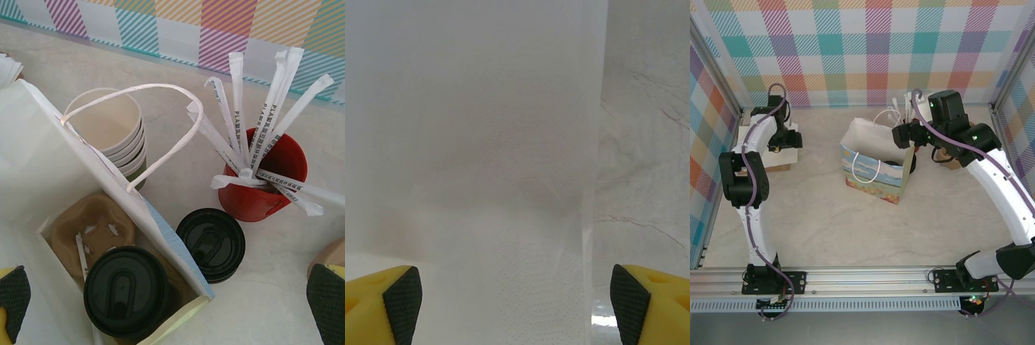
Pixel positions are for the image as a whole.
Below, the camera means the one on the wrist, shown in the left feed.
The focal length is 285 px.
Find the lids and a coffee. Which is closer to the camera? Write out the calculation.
Lids: pixel (210, 244), depth ≈ 37.5 cm
Coffee: pixel (127, 292), depth ≈ 28.2 cm
Compare the depths: 28.2 < 37.5
Closer: coffee
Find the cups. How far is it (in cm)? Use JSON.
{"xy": [109, 130], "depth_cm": 36.4}
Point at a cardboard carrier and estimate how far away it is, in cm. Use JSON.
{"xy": [91, 231], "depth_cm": 43.6}
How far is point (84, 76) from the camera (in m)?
0.577
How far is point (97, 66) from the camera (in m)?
0.586
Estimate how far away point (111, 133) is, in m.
0.367
